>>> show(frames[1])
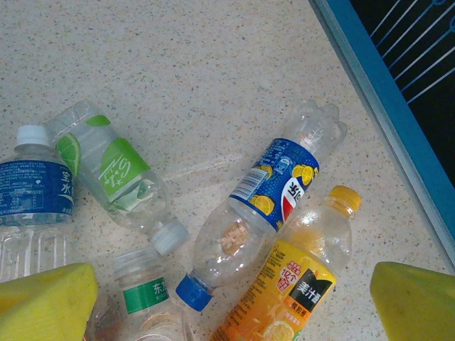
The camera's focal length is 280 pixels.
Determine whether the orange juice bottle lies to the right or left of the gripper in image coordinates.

Right

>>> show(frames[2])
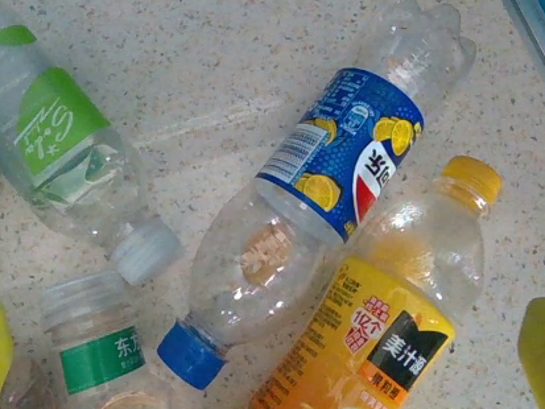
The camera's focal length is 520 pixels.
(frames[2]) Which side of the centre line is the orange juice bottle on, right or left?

Right

